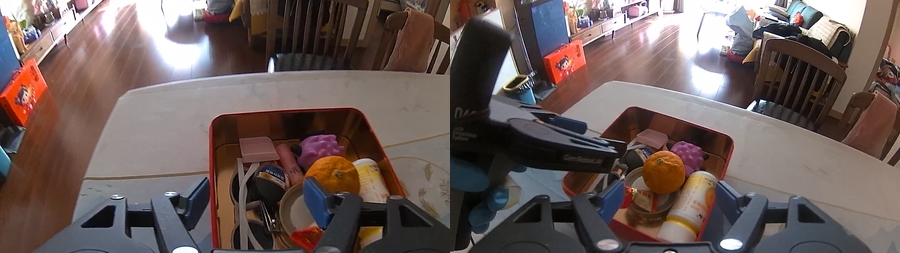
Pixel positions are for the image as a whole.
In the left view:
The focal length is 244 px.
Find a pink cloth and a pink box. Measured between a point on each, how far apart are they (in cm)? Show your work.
Pink cloth: at (412, 40), depth ≈ 79.9 cm
Pink box: at (258, 149), depth ≈ 27.4 cm
Gap across the image ≈ 73.3 cm
Depth gap = 79.9 - 27.4 = 52.5 cm
Distance = √(gap across the image² + depth gap²) = √(73.3² + 52.5²) = 90.2 cm
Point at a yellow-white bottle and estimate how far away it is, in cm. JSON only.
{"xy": [370, 178], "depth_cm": 22.2}
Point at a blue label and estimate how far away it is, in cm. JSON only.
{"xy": [275, 173], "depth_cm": 25.3}
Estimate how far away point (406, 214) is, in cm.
7.9
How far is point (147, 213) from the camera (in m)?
0.088
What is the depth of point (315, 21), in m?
1.043
